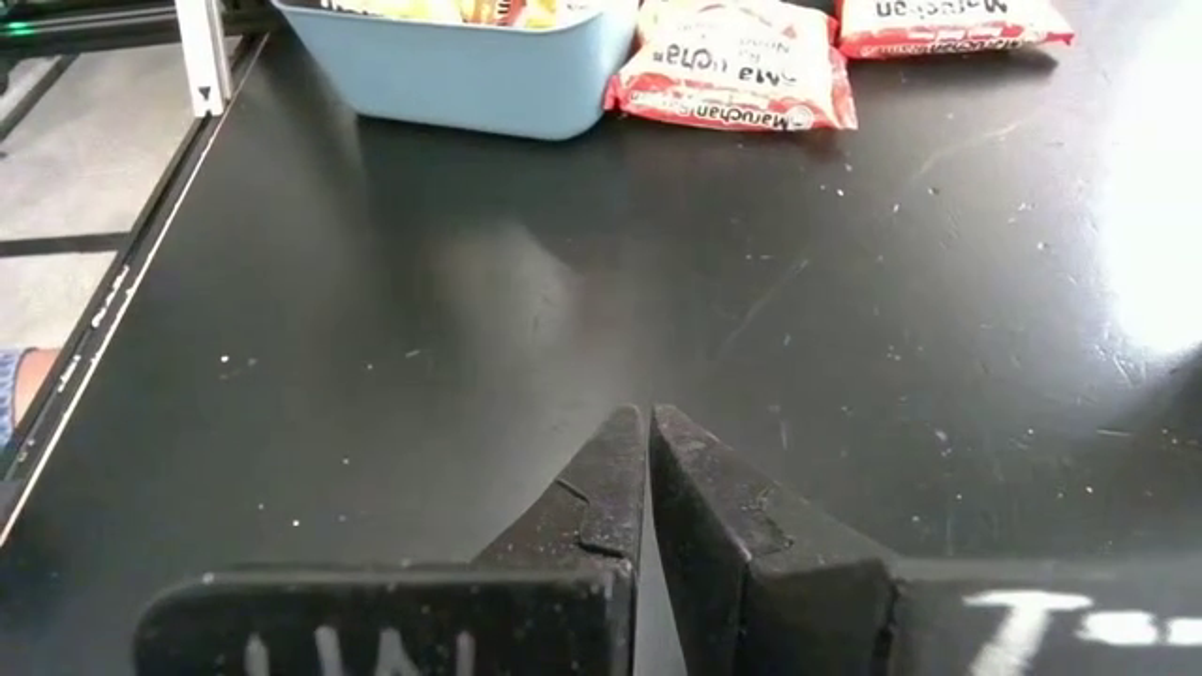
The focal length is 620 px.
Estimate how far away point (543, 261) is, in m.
0.312
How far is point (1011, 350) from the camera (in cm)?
26.0
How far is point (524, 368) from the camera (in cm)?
27.4
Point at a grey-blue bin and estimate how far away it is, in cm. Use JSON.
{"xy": [461, 62], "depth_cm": 32.1}
